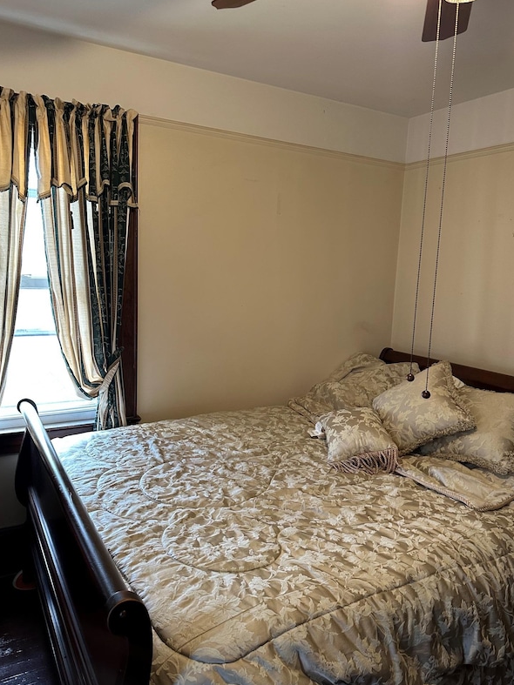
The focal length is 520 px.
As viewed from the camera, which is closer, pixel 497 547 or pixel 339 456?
pixel 497 547

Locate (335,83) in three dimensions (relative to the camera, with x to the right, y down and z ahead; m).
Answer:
(0.45, -1.48, 2.96)

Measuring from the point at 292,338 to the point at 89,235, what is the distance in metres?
1.45

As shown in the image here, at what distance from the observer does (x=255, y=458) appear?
7.80 feet

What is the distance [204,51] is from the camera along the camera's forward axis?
258cm

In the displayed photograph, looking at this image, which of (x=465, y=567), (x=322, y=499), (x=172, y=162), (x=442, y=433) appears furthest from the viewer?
(x=172, y=162)

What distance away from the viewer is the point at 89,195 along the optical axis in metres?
2.54

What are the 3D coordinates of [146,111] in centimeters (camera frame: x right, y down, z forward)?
(-58, -121, 272)

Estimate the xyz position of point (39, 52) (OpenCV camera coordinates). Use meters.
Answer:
(-1.02, -1.36, 2.43)

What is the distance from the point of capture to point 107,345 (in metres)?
2.70

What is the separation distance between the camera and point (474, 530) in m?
1.84

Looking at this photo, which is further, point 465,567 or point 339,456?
point 339,456

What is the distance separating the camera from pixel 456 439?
2.44m

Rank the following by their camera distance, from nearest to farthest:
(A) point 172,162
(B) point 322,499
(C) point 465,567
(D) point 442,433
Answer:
(C) point 465,567, (B) point 322,499, (D) point 442,433, (A) point 172,162

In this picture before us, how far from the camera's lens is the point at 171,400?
9.97 feet

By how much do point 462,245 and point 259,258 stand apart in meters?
1.27

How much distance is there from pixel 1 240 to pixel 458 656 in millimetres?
2446

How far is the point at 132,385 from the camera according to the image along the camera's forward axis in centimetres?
288

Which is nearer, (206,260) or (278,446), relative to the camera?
(278,446)

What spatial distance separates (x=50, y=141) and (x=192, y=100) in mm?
833

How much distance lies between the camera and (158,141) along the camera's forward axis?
2786mm

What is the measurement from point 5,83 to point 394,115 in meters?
2.39

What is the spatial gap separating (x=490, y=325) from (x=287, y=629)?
2.35 meters
